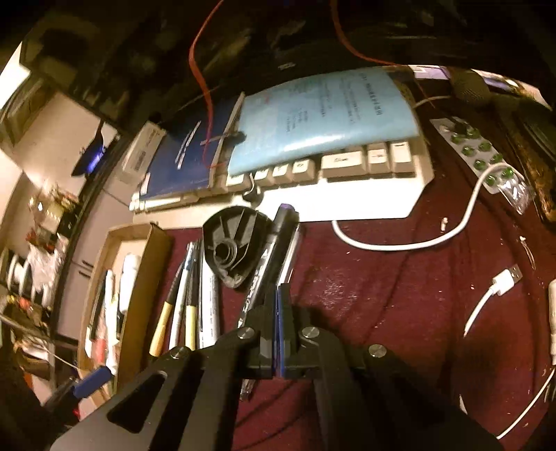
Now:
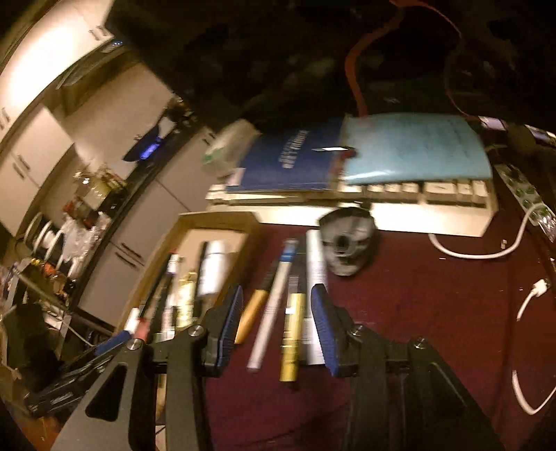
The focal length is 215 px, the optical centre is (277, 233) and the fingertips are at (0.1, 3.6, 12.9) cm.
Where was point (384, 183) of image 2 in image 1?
[272, 166]
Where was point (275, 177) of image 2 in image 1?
[171, 179]
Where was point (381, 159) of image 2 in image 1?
[267, 138]
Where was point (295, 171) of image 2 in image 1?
[184, 170]
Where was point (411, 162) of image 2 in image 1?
[301, 134]
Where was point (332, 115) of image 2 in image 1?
[228, 98]
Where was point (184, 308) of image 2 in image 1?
[112, 325]
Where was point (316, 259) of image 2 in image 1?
[207, 266]
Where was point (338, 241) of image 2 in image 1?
[218, 250]
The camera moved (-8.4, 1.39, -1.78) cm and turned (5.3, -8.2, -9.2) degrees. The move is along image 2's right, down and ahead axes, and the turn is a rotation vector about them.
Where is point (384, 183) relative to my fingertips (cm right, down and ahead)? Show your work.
Same point in image 1: (272, 166)
Lens distortion: too large to triangulate
Depth by eye ≈ 20.2 cm
Right of the camera ≈ 11.3 cm
Down from the camera ≈ -5.3 cm
Offset = (right, down, depth) - fingertips = (11.3, -5.3, 20.2) - (0.1, 3.6, 12.9) = (11.2, -8.9, 7.3) cm
Would closing now pinch that exact spot? no
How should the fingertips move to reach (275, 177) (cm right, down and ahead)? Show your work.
Same point in image 1: (171, 179)
Lens distortion: too large to triangulate
Depth by eye ≈ 27.8 cm
Right of the camera ≈ -0.2 cm
Down from the camera ≈ -7.5 cm
Offset = (right, down, depth) - fingertips = (-0.2, -7.5, 27.8) - (0.1, 3.6, 12.9) = (-0.3, -11.1, 14.9) cm
Would closing now pinch that exact spot? no
